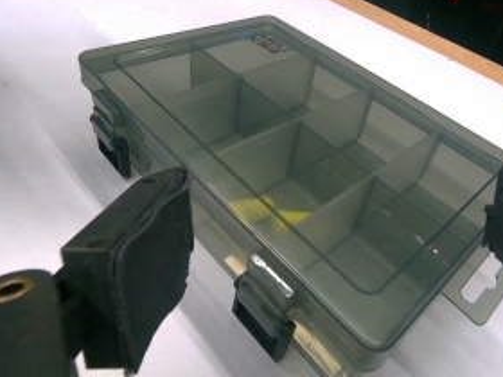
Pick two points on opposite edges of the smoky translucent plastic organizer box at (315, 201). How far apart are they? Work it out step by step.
Real size ~ 21.7 cm
Edges: (81, 57), (491, 309)
Size in the image = sqrt((491 - 81)**2 + (309 - 57)**2) = 481 px
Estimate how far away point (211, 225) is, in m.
0.159
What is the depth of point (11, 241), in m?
0.166
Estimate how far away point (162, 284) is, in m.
0.075
